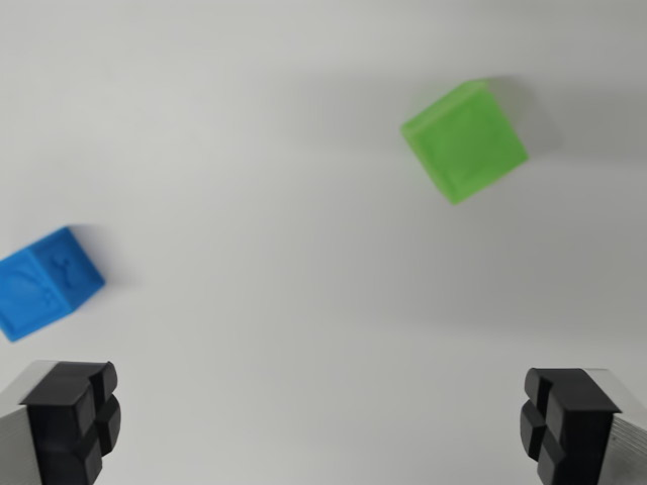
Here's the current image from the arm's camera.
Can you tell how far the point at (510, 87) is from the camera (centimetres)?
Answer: 35
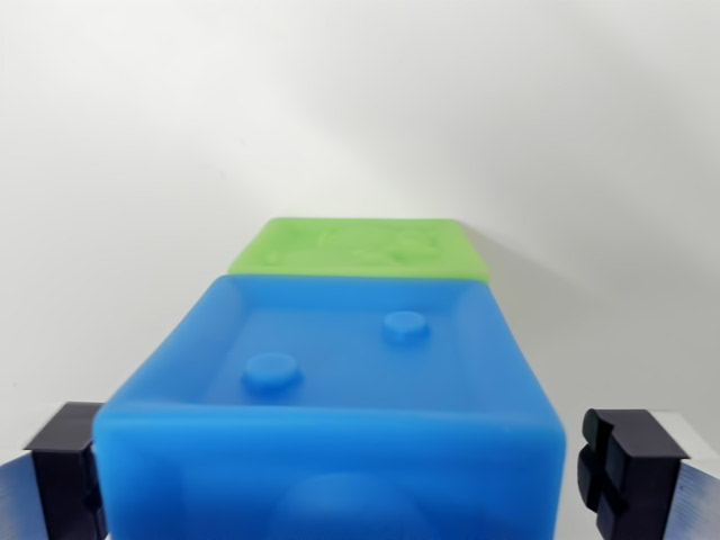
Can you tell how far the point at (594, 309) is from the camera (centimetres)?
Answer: 17
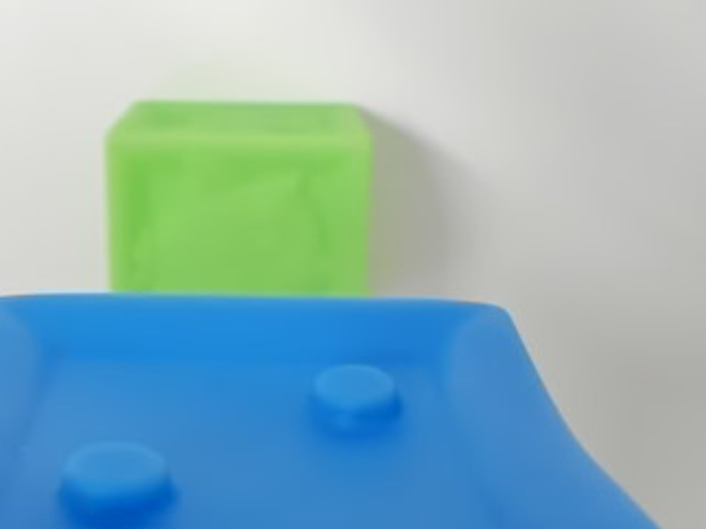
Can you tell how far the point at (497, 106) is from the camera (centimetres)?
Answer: 27
